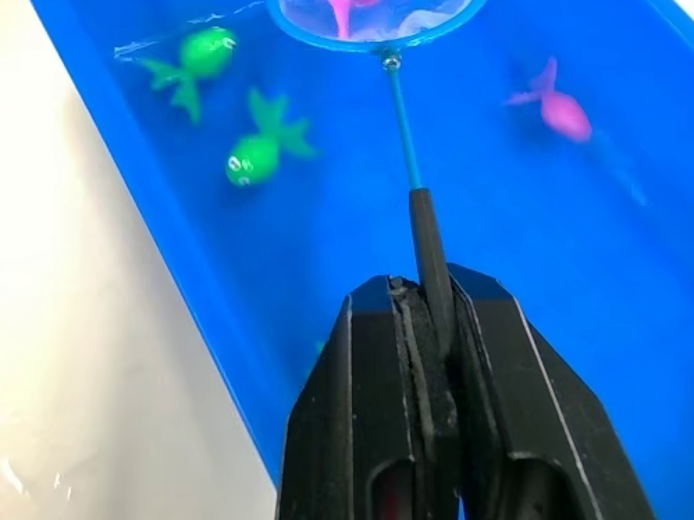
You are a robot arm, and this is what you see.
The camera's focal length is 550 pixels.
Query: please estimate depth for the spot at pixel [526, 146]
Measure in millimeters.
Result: 227 mm
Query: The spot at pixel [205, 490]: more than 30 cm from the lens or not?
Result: No
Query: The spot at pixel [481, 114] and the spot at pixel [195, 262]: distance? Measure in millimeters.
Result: 145 mm
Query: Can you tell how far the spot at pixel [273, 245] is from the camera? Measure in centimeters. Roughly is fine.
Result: 21 cm
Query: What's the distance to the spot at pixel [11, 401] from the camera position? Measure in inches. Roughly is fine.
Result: 8 in
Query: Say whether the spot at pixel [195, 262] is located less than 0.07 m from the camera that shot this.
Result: No
